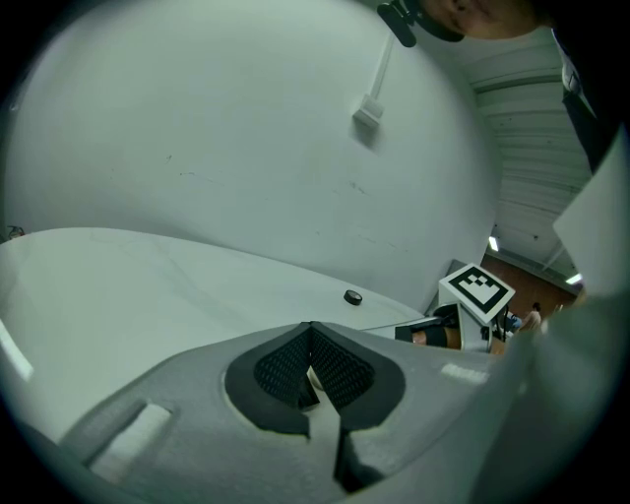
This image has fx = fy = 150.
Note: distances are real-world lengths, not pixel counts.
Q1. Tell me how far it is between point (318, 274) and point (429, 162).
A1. The real-world distance between point (318, 274) and point (429, 162) is approximately 73.3 cm.

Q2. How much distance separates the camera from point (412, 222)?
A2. From the look of it, point (412, 222) is 61.0 cm from the camera.

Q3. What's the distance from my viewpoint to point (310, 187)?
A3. The distance between the lens and point (310, 187) is 44.1 cm.

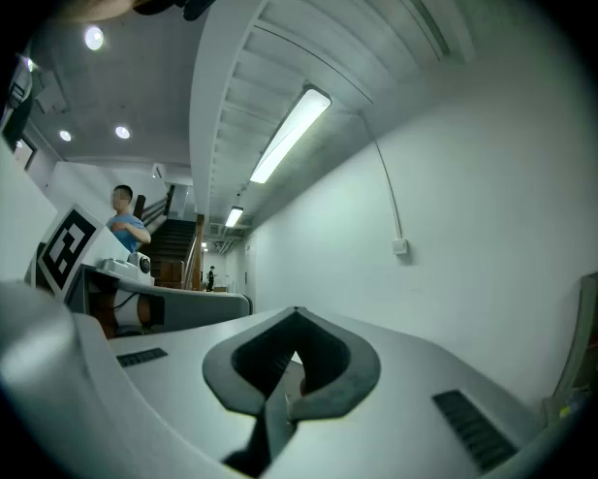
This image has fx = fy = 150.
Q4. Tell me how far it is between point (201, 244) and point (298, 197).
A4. The real-world distance between point (201, 244) and point (298, 197) is approximately 227.5 cm.

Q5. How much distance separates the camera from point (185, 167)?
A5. From the look of it, point (185, 167) is 243.0 cm from the camera.

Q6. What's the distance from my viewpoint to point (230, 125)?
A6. The distance between the lens and point (230, 125) is 117.6 cm.

